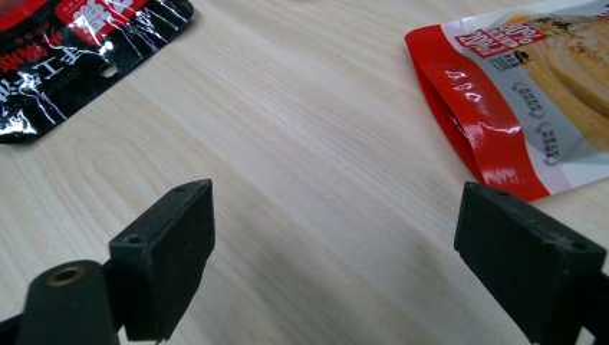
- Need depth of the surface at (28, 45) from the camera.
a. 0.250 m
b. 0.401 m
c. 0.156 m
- c.
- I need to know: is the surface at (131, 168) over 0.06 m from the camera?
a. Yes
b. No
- a.
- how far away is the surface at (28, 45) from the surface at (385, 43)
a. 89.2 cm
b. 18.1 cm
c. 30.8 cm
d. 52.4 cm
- b.
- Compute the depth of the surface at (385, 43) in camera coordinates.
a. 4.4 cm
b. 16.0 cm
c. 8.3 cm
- b.
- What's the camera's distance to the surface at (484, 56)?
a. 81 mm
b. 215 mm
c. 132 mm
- c.
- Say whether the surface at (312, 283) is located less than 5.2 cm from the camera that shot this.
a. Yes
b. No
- b.
